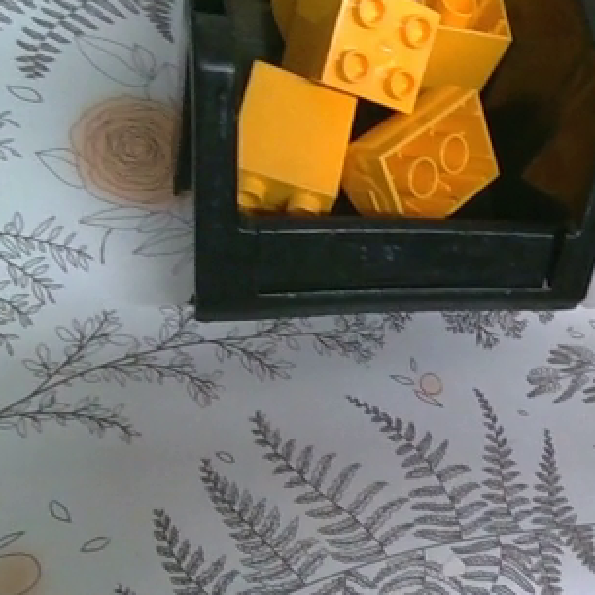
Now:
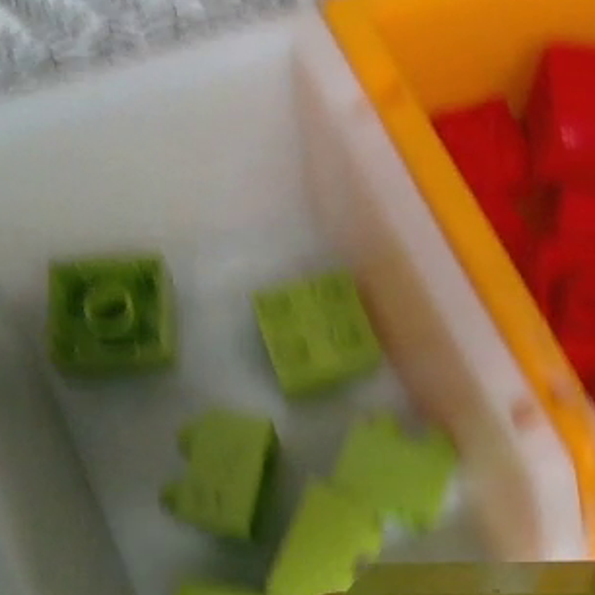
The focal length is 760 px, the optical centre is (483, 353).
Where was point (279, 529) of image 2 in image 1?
out of view
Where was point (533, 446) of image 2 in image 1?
out of view
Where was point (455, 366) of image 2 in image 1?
out of view
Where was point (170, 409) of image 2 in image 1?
hidden
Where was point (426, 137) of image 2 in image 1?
out of view
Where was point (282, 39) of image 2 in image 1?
out of view
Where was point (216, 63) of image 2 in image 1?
out of view
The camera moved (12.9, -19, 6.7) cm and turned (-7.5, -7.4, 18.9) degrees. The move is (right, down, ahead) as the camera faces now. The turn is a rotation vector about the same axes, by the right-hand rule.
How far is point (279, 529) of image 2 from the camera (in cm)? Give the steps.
Match in image 1: out of view, so can't triangulate
Depth ≈ 22.7 cm
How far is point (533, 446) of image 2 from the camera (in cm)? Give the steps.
Match in image 1: out of view, so can't triangulate
Depth ≈ 17.3 cm
